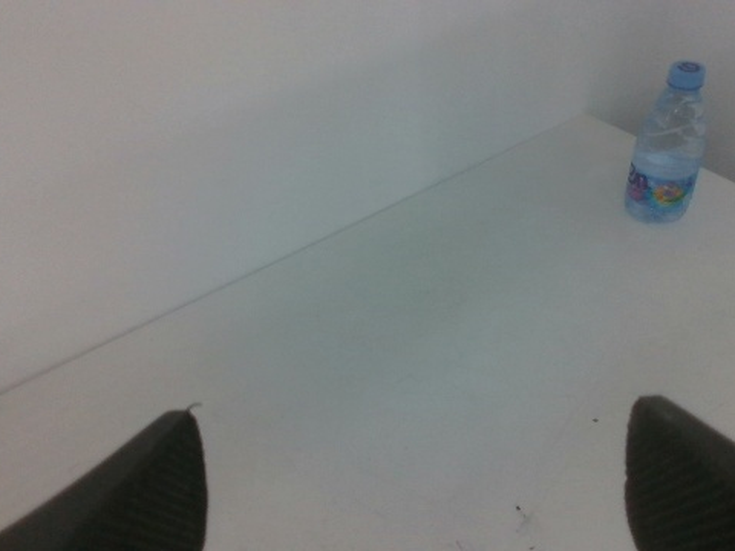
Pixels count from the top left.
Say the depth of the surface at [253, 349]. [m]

0.640 m.

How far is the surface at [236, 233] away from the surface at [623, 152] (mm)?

462 mm.

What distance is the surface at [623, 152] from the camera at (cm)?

81.3 cm.

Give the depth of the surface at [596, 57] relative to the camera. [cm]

85.7 cm.

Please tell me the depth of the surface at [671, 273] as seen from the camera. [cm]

64.9 cm.

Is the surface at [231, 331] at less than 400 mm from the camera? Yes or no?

No.

